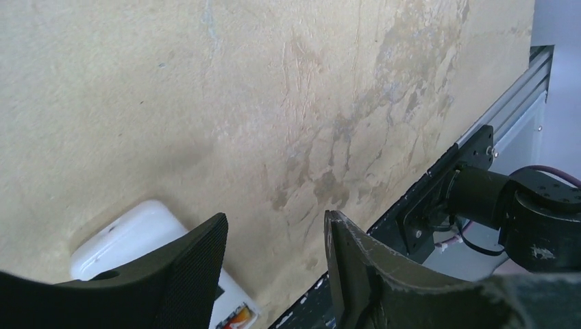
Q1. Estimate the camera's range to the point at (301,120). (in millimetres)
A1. Somewhere near 217 millimetres.

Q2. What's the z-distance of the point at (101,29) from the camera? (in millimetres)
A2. Approximately 135 millimetres.

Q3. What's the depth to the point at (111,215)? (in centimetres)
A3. Roughly 15.9 centimetres.

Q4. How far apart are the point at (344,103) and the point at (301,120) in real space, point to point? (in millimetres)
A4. Somewhere around 44 millimetres.

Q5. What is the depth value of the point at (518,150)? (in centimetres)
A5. About 49.6 centimetres.

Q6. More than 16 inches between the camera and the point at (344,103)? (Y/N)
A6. N

